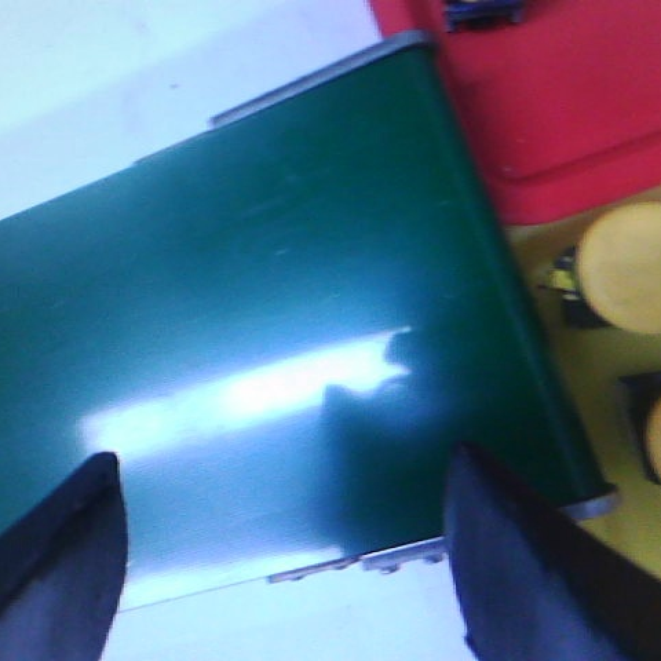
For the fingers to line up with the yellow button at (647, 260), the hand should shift 100mm to the right.
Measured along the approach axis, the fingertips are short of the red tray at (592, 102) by 185mm.
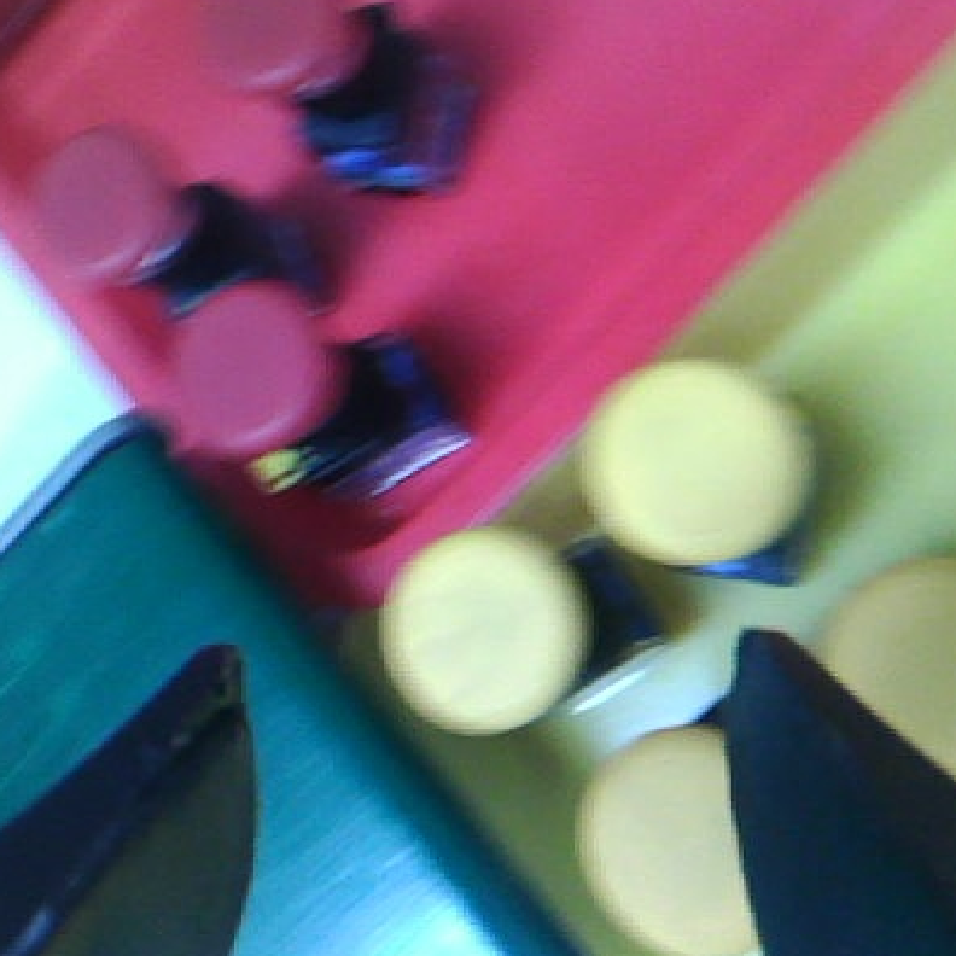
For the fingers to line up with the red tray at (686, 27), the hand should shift 49mm to the right.
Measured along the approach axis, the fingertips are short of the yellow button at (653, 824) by 71mm.
